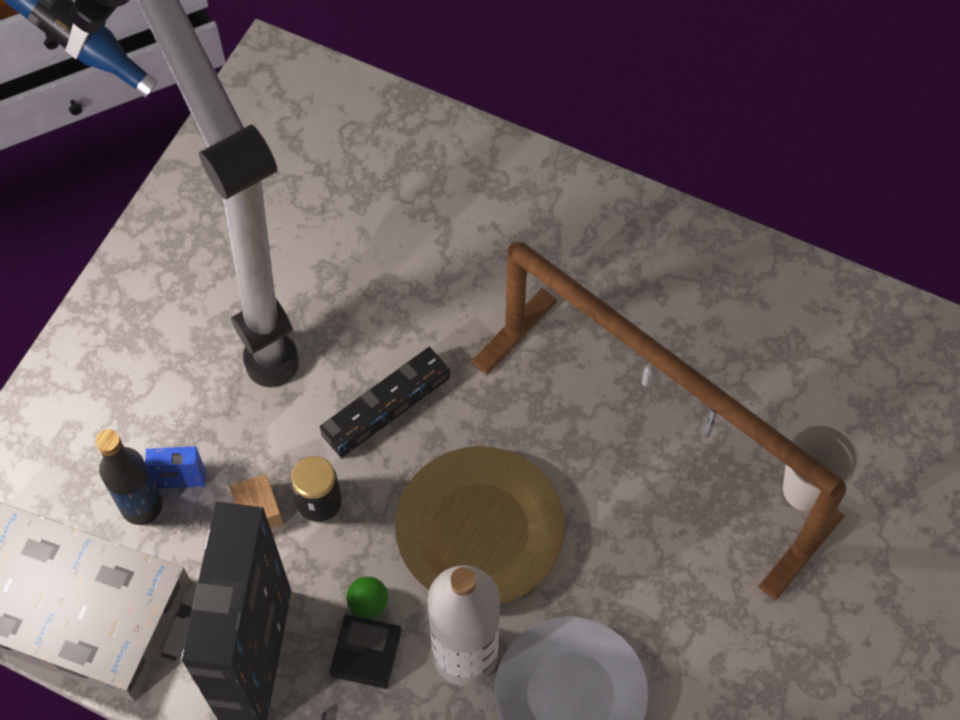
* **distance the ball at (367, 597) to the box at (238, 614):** 0.3 m
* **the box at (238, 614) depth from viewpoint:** 1.9 m
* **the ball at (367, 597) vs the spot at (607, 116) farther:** the spot at (607, 116)
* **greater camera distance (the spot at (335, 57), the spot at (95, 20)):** the spot at (335, 57)
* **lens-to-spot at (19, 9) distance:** 2.3 m
